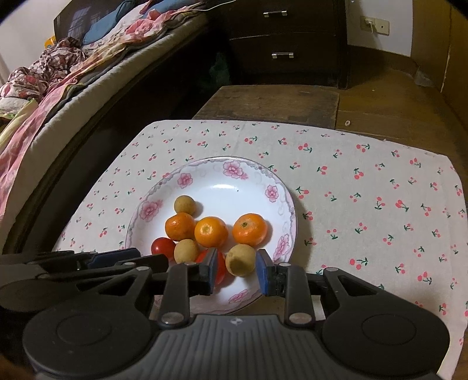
Operator: Give your best guess for how wide the orange @ (x=251, y=229) is. A rough figure will do. Reply in plain English.
Robot: About 3 cm.
Operator: Could you estimate how far the orange @ (x=251, y=229) is from the camera? A rough figure will do. Reply in plain English.
Robot: 20 cm or so.
Operator: Measure the straight-line distance from the white flowered plate @ (x=228, y=188) to the dark dresser @ (x=280, y=41). A rough figure will do. Reply in plain English.
Robot: approx 81 cm
Operator: Out of the dark dresser @ (x=280, y=41) and the white flowered plate @ (x=228, y=188), which is closer in? Reply in plain English.
Robot: Closer: the white flowered plate
